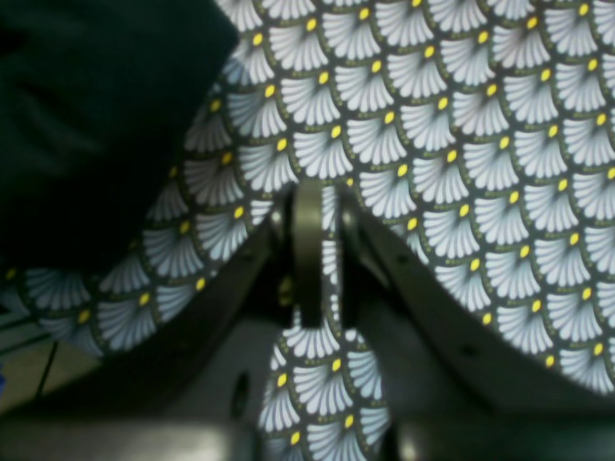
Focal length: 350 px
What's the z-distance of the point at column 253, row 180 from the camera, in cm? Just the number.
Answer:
17.7
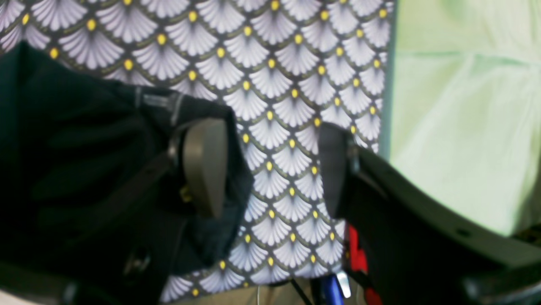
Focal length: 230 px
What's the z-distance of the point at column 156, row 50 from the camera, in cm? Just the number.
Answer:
15.3
